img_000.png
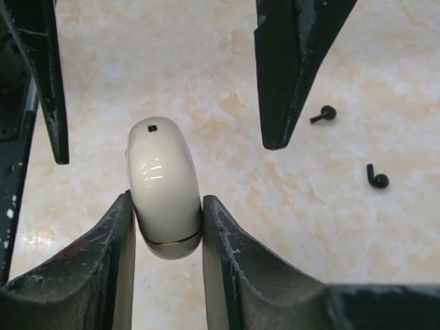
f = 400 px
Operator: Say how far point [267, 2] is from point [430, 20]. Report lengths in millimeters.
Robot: 509 mm.
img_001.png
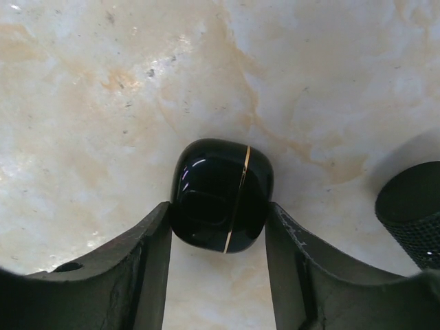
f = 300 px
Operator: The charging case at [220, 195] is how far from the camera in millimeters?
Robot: 128 mm.
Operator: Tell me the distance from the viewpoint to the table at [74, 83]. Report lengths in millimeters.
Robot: 137 mm.
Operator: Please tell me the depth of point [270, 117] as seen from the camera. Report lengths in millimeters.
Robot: 136 mm.
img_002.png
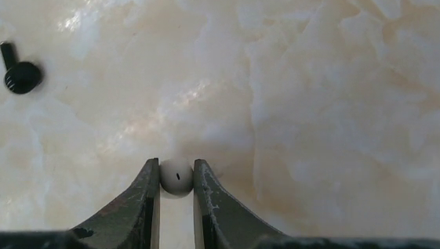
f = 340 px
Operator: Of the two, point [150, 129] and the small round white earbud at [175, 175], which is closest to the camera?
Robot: The small round white earbud at [175, 175].
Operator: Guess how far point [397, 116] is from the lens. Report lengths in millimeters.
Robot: 153 mm.
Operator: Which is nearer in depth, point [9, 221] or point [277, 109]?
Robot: Point [277, 109].
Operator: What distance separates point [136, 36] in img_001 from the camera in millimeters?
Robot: 128 mm.
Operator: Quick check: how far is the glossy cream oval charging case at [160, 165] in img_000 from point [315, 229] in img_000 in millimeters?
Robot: 303 mm.
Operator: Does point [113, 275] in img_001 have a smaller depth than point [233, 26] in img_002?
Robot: Yes.
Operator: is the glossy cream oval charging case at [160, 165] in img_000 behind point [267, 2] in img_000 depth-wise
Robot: No.
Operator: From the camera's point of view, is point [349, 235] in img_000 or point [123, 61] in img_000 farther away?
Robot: Point [123, 61] in img_000.
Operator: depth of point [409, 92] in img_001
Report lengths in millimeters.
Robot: 128 mm.
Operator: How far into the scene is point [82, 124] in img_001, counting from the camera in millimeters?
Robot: 143 mm.
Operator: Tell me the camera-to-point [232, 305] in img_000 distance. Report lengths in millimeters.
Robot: 71 mm.
